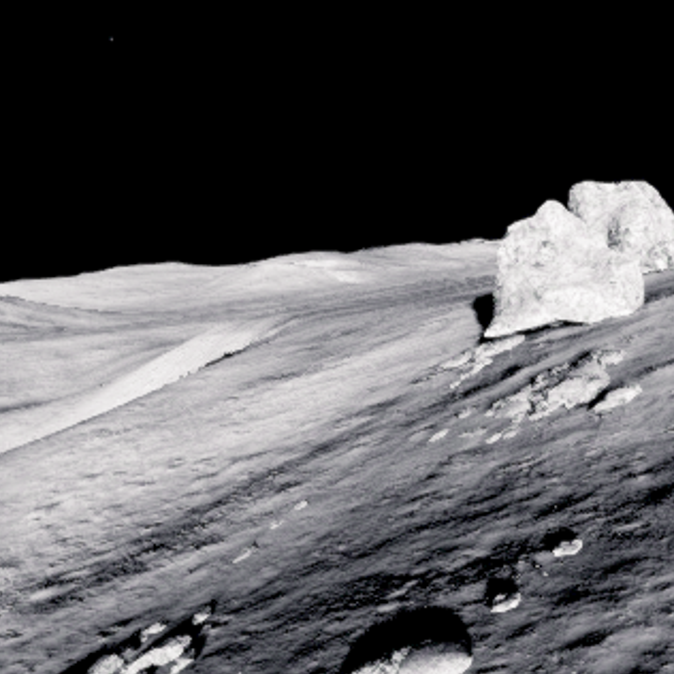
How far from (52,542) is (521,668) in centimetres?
2721

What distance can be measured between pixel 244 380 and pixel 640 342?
30903 millimetres

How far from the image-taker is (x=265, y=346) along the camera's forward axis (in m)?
59.7

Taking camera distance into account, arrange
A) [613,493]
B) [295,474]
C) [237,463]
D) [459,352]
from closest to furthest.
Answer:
[613,493], [295,474], [237,463], [459,352]

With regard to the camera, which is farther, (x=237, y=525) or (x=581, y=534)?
(x=237, y=525)

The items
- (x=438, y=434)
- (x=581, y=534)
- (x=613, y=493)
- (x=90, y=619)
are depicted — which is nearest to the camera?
(x=581, y=534)

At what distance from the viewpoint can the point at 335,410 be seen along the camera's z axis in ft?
112

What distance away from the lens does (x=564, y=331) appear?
1169 inches

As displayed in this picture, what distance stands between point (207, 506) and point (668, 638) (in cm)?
2163

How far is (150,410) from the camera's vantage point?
48.4m

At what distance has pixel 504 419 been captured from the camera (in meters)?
21.1

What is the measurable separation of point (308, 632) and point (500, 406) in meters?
11.1

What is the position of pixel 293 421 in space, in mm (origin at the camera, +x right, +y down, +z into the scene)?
(-2094, 4313, 35605)

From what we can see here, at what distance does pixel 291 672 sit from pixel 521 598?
4030 millimetres

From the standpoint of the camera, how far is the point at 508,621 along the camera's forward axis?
10.2m

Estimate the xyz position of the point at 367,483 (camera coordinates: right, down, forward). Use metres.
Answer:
(1.05, 4.56, 21.54)

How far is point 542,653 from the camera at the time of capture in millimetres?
9004

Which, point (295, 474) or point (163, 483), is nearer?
point (295, 474)

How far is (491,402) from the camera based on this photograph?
23941 mm

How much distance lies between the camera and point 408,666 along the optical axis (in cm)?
960

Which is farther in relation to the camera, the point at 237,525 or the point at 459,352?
the point at 459,352

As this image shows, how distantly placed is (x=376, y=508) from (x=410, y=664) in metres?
9.01

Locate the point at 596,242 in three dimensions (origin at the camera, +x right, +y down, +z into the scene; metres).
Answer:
(12.74, -4.62, 32.19)
